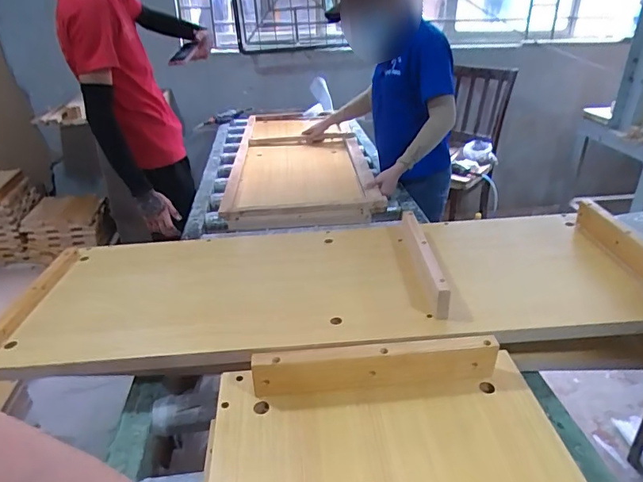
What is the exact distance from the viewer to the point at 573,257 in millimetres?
902

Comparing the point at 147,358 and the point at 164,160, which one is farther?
the point at 164,160

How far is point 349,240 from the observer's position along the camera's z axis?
1.015 meters

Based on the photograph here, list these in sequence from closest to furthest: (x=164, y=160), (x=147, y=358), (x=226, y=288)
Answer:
(x=147, y=358), (x=226, y=288), (x=164, y=160)

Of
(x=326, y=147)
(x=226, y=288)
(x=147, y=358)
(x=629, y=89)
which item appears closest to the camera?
(x=147, y=358)

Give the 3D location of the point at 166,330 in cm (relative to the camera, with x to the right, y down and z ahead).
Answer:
(-25.2, 14.6, 77.0)

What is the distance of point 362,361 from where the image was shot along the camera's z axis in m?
0.589

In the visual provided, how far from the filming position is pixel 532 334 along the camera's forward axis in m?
0.743

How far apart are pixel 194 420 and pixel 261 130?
1564mm

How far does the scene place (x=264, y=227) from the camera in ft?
4.225

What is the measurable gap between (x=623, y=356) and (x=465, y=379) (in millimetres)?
385

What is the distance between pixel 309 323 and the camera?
0.779 m

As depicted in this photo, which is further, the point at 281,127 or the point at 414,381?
the point at 281,127

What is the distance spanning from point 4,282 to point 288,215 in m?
1.621

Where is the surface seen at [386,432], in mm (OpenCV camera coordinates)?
(77, 227, 556)

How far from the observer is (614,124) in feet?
7.967

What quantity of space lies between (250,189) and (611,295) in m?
1.046

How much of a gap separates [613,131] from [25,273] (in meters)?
3.002

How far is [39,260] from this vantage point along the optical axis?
2224 mm

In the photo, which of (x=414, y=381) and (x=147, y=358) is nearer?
(x=414, y=381)

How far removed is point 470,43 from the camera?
2.481 m

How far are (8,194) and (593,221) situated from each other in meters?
2.239

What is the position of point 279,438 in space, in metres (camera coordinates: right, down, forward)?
(-0.050, 0.236, 0.562)
